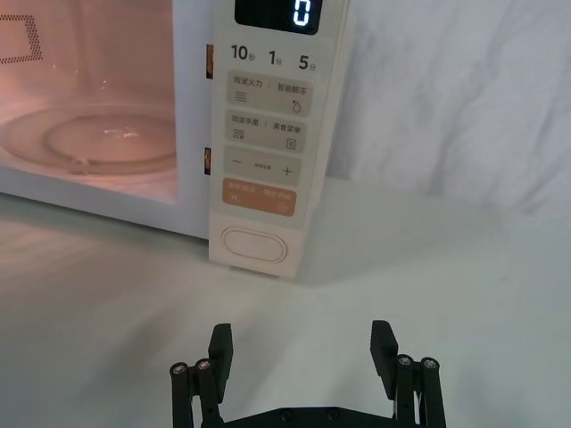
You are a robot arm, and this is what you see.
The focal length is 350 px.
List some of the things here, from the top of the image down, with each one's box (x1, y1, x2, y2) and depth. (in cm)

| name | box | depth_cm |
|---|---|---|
| white microwave oven | [0, 0, 349, 276] | 26.0 |
| glass turntable plate | [0, 104, 176, 176] | 41.5 |

